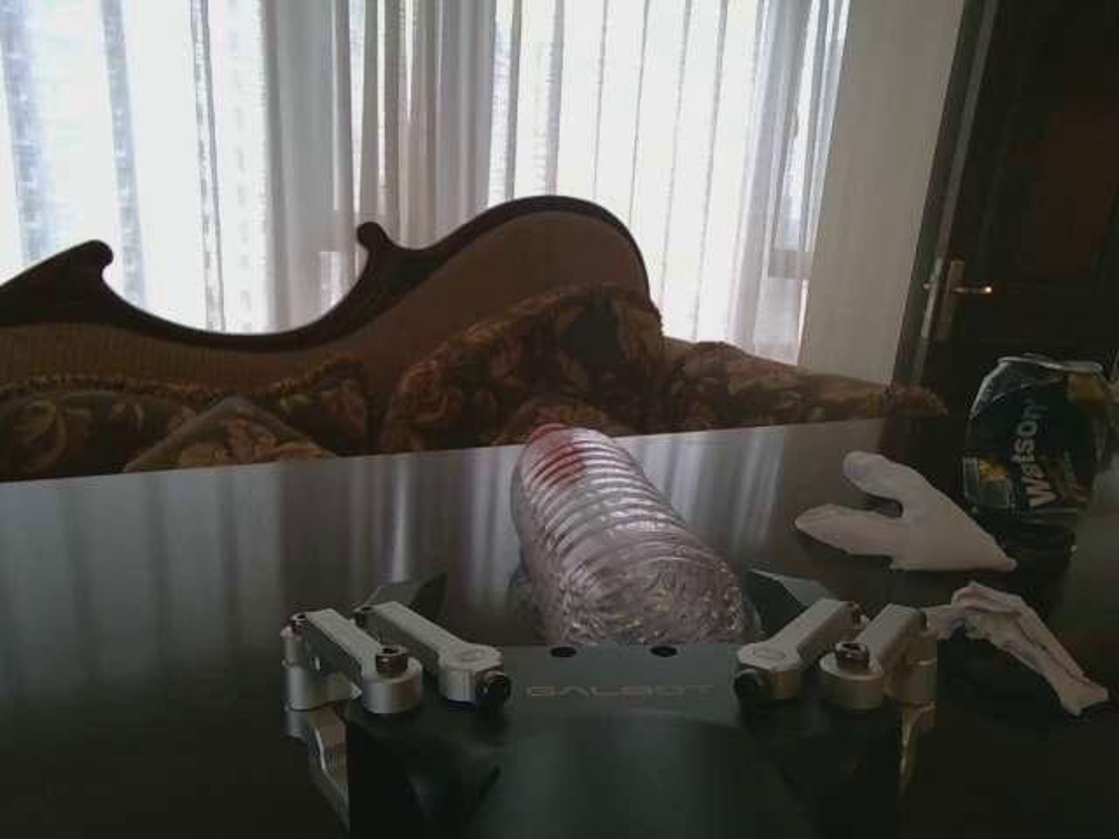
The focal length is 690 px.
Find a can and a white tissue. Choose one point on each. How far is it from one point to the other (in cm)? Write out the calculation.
Can: pixel (1042, 423), depth ≈ 41.3 cm
White tissue: pixel (934, 537), depth ≈ 34.1 cm
Gap across the image ≈ 12.0 cm
Depth gap = 41.3 - 34.1 = 7.2 cm
Distance = sqrt(gap across the image^2 + depth gap^2) = sqrt(12.0^2 + 7.2^2) = 14.0 cm
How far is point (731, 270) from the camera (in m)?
2.874
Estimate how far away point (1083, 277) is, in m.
2.130
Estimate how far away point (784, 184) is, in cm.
294.0
